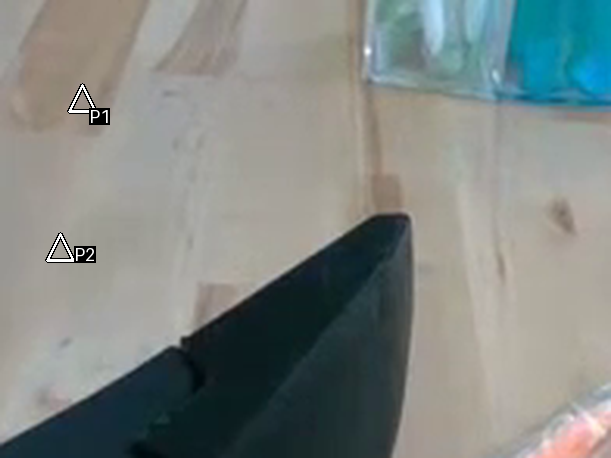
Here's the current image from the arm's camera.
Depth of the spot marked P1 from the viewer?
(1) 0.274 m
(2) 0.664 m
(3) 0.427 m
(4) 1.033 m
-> (3) 0.427 m
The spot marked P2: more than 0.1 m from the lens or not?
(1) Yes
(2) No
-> (1) Yes
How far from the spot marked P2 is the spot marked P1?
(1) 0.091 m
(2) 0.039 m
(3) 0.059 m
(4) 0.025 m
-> (1) 0.091 m
